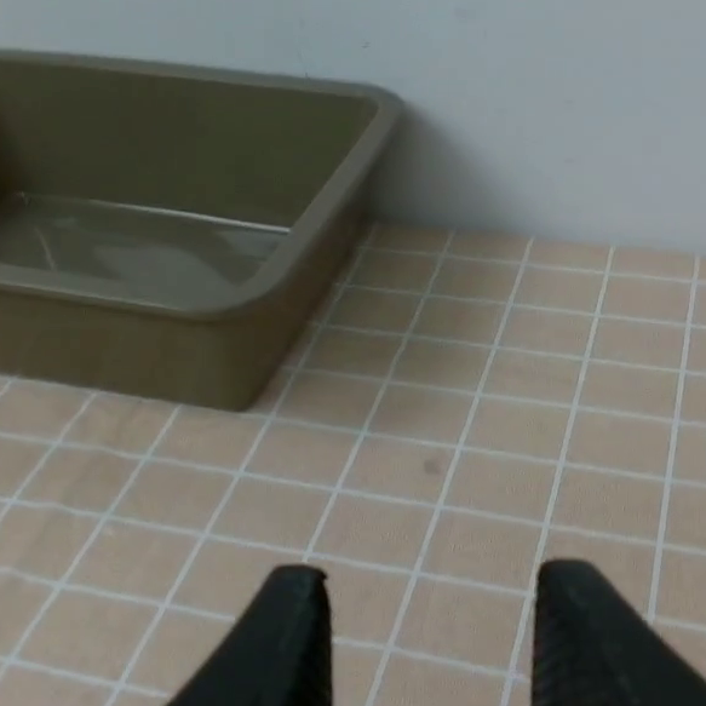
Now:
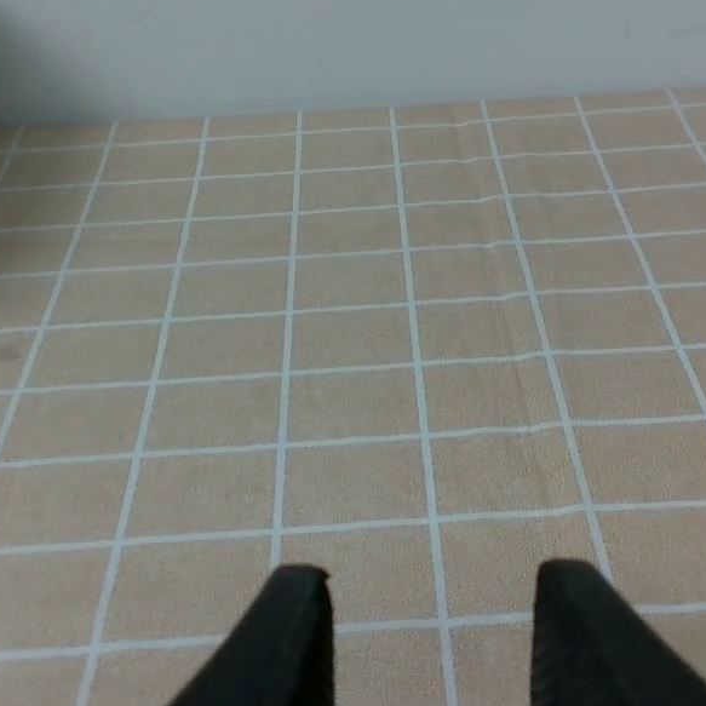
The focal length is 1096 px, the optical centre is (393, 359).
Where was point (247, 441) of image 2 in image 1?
hidden
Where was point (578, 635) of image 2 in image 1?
on the gripper
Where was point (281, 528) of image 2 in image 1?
hidden
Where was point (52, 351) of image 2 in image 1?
[467, 473]
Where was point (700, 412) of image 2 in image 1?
out of view
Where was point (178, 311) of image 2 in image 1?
[572, 456]
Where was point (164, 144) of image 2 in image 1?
[571, 270]
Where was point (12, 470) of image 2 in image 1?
[431, 583]
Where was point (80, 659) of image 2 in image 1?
out of view
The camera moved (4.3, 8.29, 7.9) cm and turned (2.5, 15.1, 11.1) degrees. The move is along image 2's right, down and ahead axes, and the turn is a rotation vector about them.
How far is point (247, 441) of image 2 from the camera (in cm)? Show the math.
In image 1: hidden, so can't triangulate
Estimated depth ≈ 37.0 cm
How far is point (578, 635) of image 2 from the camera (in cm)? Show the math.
In image 1: it moves with the camera, so can't triangulate
Estimated depth ≈ 9.7 cm
